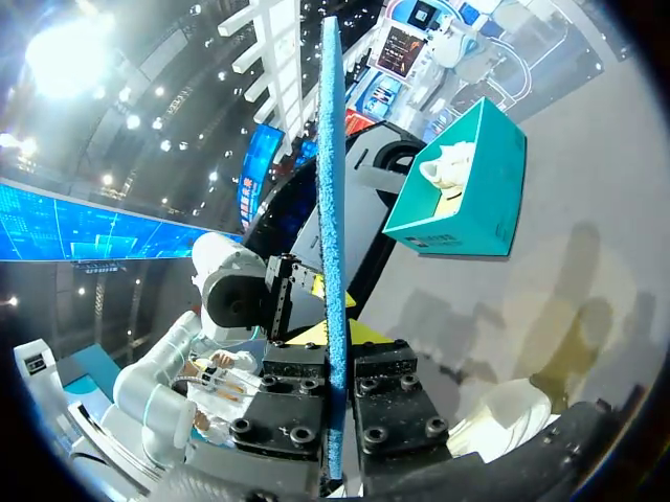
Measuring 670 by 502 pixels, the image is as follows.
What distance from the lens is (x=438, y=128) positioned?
172.86 inches

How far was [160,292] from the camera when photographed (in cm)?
498.3

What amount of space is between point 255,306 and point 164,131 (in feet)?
18.363

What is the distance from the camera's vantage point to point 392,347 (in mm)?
80

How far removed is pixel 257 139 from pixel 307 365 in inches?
281.23

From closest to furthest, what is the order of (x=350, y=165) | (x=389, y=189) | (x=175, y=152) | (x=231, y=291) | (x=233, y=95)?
(x=231, y=291) < (x=389, y=189) < (x=350, y=165) < (x=175, y=152) < (x=233, y=95)

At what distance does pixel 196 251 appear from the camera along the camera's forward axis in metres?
0.376

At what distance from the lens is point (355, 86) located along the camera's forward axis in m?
6.288

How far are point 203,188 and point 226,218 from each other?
1.409m

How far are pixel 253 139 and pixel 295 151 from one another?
1390 mm

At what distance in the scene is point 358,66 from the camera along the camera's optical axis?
6.233m

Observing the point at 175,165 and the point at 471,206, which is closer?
the point at 471,206

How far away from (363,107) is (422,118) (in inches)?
92.25

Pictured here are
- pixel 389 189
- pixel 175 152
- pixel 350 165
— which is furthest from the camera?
pixel 175 152

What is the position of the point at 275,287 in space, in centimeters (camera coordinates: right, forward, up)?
(-7.2, 24.1, -5.2)

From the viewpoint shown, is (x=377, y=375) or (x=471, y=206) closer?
(x=377, y=375)

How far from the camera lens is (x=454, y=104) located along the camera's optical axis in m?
3.846

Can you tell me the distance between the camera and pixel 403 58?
479.0cm

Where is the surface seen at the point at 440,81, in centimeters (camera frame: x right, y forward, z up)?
(260.8, 421.7, 416.9)

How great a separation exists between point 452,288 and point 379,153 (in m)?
2.508

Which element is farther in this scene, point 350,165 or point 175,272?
point 175,272

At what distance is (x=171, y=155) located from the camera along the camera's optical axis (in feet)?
12.760

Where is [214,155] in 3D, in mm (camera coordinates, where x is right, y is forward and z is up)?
(-3461, 5090, 2373)
